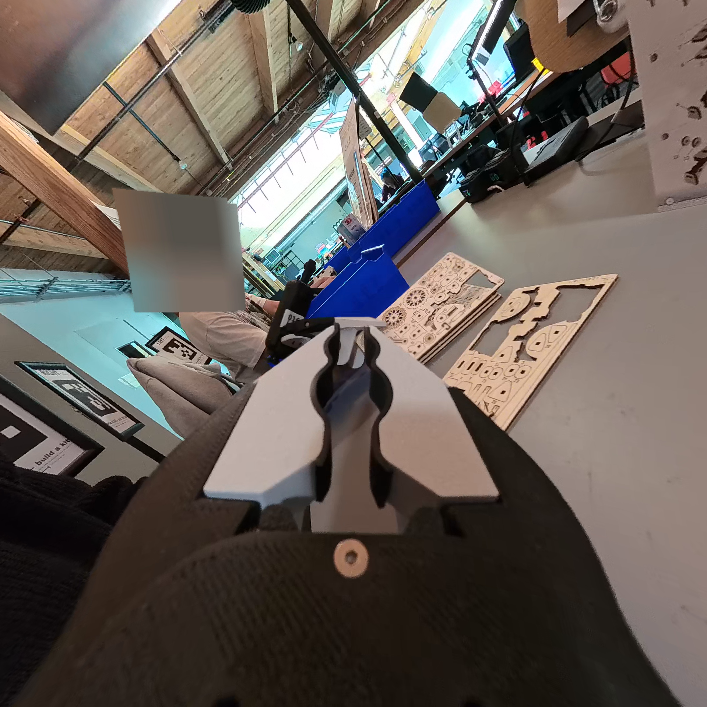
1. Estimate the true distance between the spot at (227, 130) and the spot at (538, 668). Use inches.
254.5
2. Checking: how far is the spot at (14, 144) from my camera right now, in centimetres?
147.9
